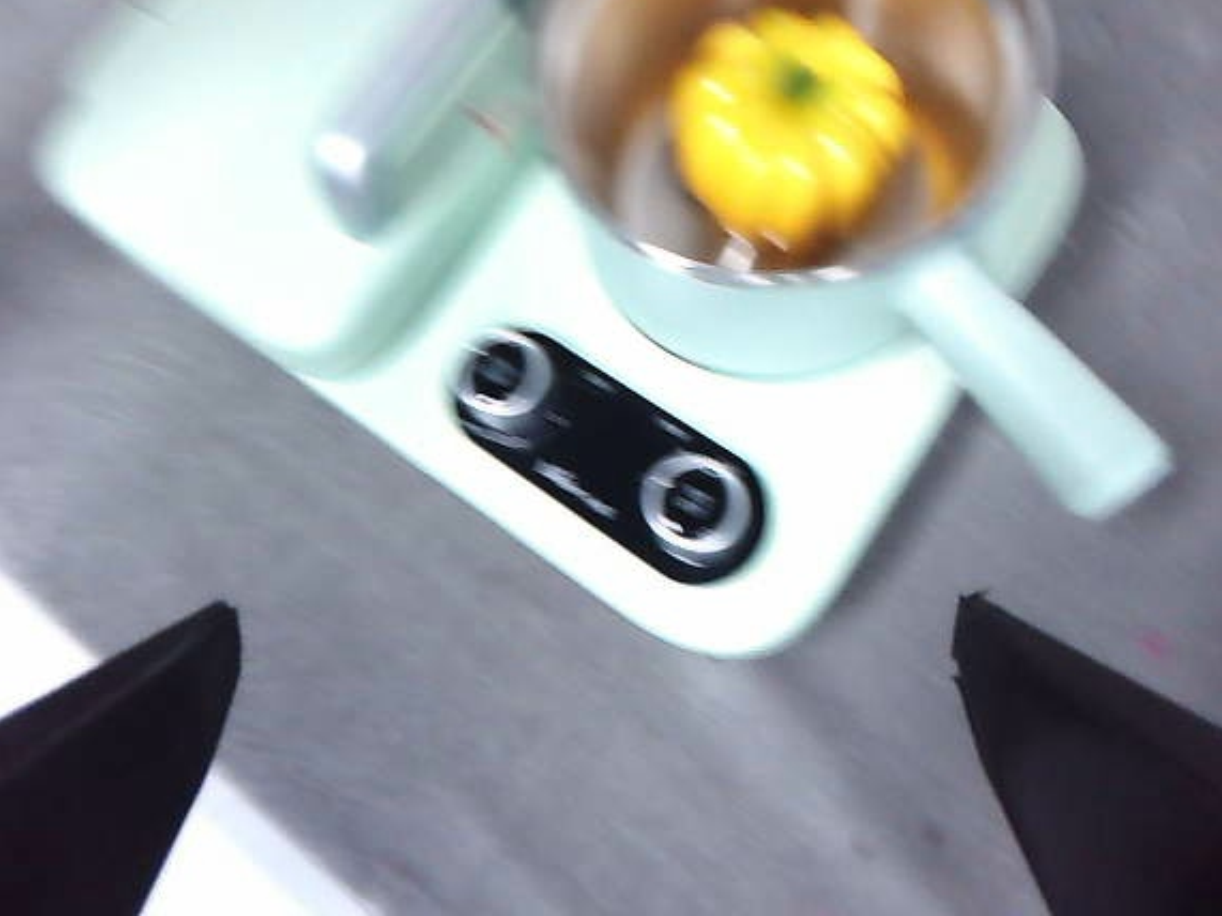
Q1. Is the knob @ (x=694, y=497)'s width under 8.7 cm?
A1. yep

